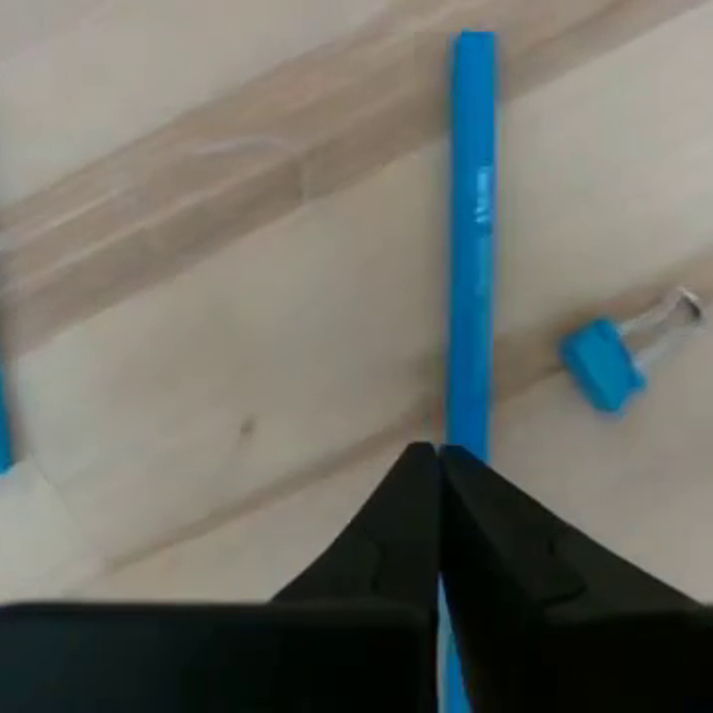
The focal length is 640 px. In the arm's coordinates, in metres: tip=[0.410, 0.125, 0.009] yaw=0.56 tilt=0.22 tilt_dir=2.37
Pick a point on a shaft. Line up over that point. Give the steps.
Shaft: at (464, 428)
Where the gripper would land: (429, 450)
Error right in the picture ≈ 0.006 m
Error up in the picture ≈ 0.006 m
Picture right, in the arm's axes = (cos(yaw), sin(yaw)) = (cos(0.56), sin(0.56)) = (0.847, 0.531)
Picture up, in the arm's axes = (-sin(yaw), cos(yaw)) = (-0.531, 0.847)
Move = error right × picture right + error up × picture up = 0.006 × (0.847, 0.531) + 0.006 × (-0.531, 0.847) = (0.002, 0.008) m
New position = tip + move = (0.410, 0.125) + (0.002, 0.008) = (0.412, 0.133) m
Distance to move = √(0.002² + 0.008²) = 0.008 m
Lined up before the move (within 0.02 m)? 0.008 < 0.02, so yes
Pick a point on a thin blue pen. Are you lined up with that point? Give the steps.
Thin blue pen: at (470, 236)
Where the gripper would land: (429, 450)
Error right in the picture ≈ 0.007 m
Error up in the picture ≈ 0.039 m
Picture right, in the arm's axes = (cos(yaw), sin(yaw)) = (cos(0.56), sin(0.56)) = (0.847, 0.531)
Picture up, in the arm's axes = (-sin(yaw), cos(yaw)) = (-0.531, 0.847)
Move = error right × picture right + error up × picture up = 0.007 × (0.847, 0.531) + 0.039 × (-0.531, 0.847) = (-0.015, 0.037) m
New position = tip + move = (0.410, 0.125) + (-0.015, 0.037) = (0.395, 0.162) m
Distance to move = √((-0.015)² + 0.037²) = 0.040 m
Lined up (within 0.02 m)? 0.040 ≥ 0.02, so no
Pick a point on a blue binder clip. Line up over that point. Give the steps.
Blue binder clip: at (603, 365)
Where the gripper would land: (429, 450)
Error right in the picture ≈ 0.030 m
Error up in the picture ≈ 0.018 m
Picture right, in the arm's axes = (cos(yaw), sin(yaw)) = (cos(0.56), sin(0.56)) = (0.847, 0.531)
Picture up, in the arm's axes = (-sin(yaw), cos(yaw)) = (-0.531, 0.847)
Move = error right × picture right + error up × picture up = 0.030 × (0.847, 0.531) + 0.018 × (-0.531, 0.847) = (0.016, 0.031) m
New position = tip + move = (0.410, 0.125) + (0.016, 0.031) = (0.426, 0.156) m
Distance to move = √(0.016² + 0.031²) = 0.035 m
Lined up before the move (within 0.02 m)? 0.035 ≥ 0.02, so no
